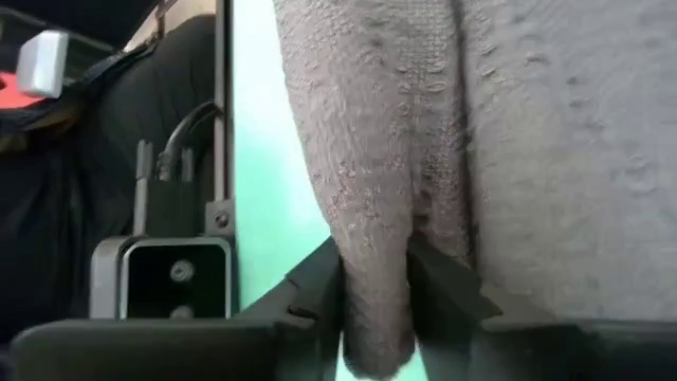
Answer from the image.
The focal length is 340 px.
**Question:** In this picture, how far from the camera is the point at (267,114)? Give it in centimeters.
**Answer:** 16.8 cm.

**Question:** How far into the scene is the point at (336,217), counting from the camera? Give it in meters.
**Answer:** 0.087 m.

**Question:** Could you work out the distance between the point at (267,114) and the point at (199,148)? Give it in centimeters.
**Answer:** 4.5 cm.

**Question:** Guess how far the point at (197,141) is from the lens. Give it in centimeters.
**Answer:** 18.1 cm.

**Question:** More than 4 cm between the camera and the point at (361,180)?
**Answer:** Yes.

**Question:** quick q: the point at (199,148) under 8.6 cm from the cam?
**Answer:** No.

